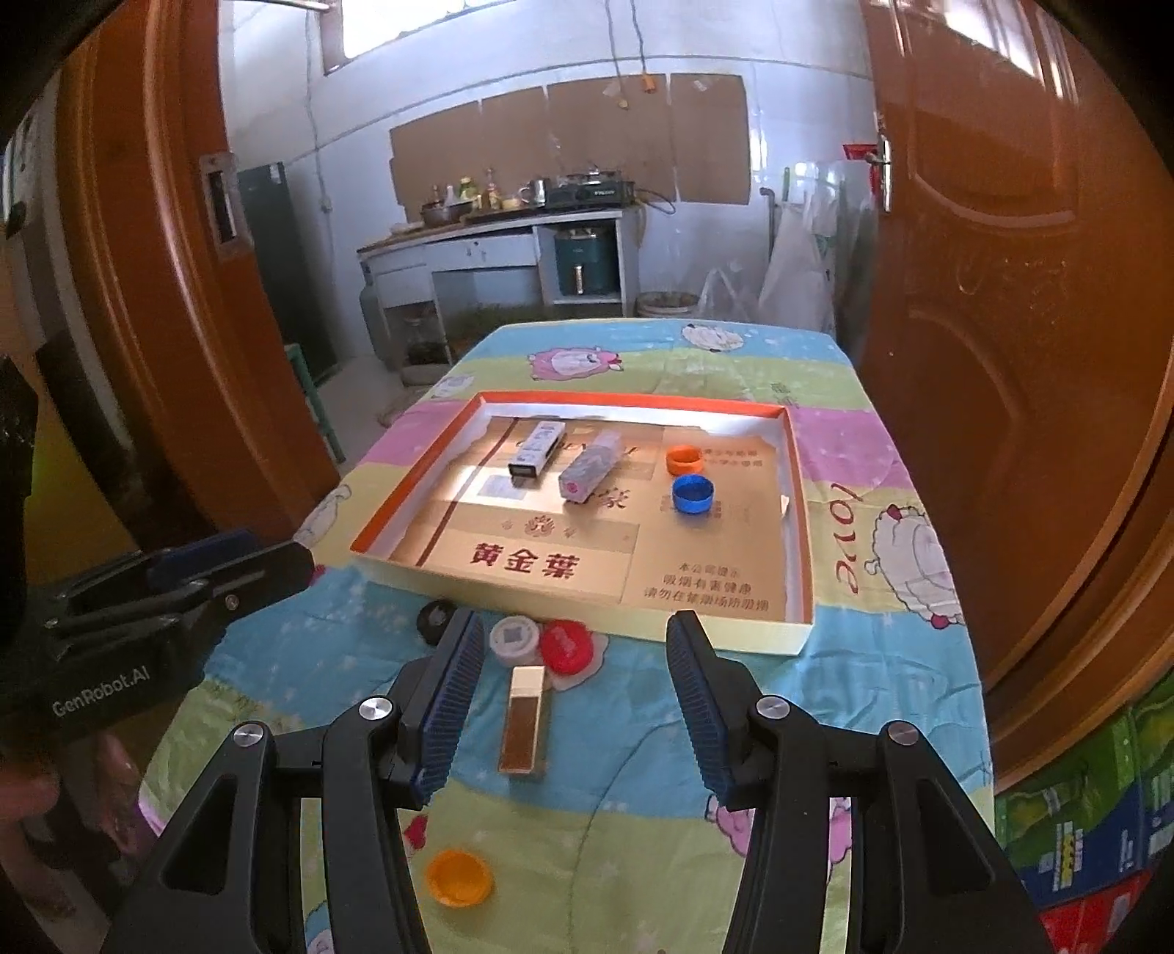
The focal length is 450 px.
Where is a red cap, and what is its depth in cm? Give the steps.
Position in the image: (564, 643)
Endpoints: (539, 647), (593, 647)
Size in pixels = 593 − 539 = 54 px
Physical size ≈ 3.0 cm
Distance from the camera = focal length × physical size / size in pixels = 450 × 3.0 / 54 = 25.0 cm
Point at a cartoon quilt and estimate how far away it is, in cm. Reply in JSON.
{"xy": [613, 853], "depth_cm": 16.3}
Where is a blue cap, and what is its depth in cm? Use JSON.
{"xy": [690, 488], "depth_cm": 33.0}
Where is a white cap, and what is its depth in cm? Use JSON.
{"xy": [515, 637], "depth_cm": 25.2}
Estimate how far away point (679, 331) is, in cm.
60.8
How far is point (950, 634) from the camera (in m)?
0.213
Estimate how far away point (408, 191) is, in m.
1.903
